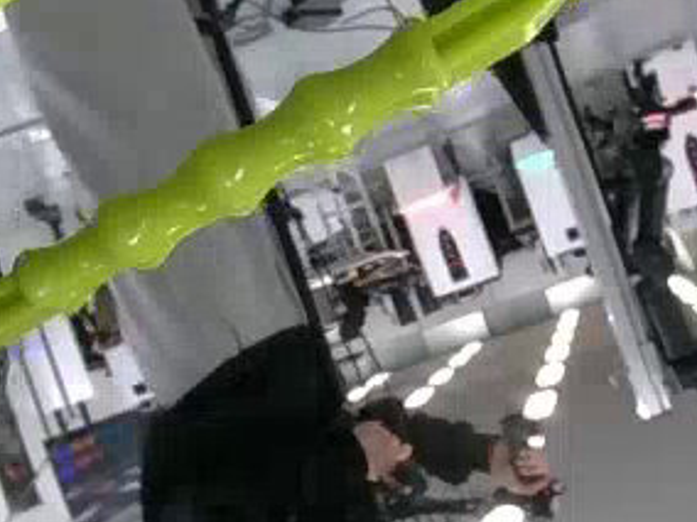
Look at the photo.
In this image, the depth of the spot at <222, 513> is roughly 1.5 meters.
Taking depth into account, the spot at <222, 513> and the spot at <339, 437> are 0.2 meters apart.
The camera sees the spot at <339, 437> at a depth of 1.6 meters.
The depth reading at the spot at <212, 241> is 1.6 meters.
